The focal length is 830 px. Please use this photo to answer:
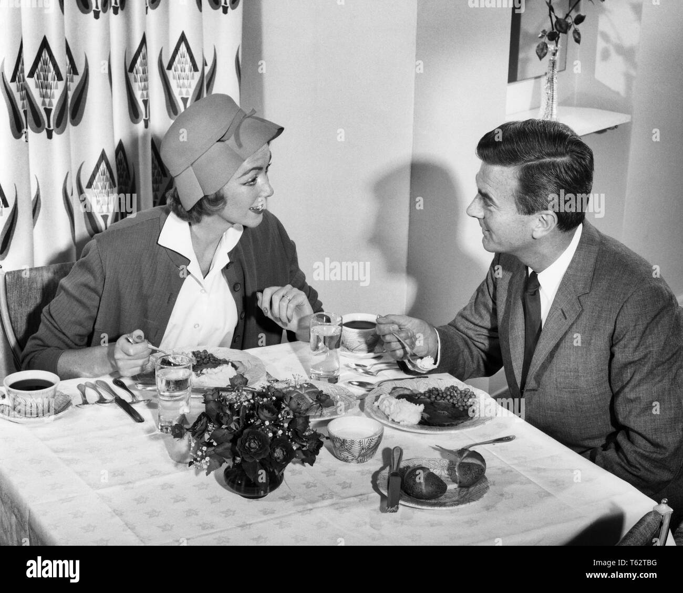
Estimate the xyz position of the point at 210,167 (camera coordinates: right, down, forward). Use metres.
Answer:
(-0.36, -0.35, 2.28)

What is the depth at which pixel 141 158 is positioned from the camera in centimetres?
291

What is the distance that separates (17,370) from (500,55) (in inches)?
90.1

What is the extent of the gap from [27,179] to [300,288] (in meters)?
0.93

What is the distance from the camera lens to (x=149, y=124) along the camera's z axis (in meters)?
2.91

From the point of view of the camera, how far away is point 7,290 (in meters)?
2.39

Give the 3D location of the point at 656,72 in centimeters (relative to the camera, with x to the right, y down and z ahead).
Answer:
(167, -119, 440)

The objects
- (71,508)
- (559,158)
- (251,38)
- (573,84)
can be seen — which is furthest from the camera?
(573,84)

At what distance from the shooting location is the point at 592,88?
14.7 ft

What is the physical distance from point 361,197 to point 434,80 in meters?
0.61

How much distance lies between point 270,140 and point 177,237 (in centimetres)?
39

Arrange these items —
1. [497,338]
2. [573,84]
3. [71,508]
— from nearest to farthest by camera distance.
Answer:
1. [71,508]
2. [497,338]
3. [573,84]

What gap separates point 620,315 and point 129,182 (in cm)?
177

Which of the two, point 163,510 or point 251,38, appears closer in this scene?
point 163,510

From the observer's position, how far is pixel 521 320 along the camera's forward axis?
2.18 metres

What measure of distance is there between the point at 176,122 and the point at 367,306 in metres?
1.88

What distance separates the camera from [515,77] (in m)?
4.03

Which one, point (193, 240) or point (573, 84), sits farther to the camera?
point (573, 84)

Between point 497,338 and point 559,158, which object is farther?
point 497,338

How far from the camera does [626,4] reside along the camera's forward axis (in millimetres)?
4254

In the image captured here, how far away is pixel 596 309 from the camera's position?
6.55 ft

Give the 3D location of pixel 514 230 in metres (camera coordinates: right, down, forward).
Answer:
(0.44, -0.17, 2.12)

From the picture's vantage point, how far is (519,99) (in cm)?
411
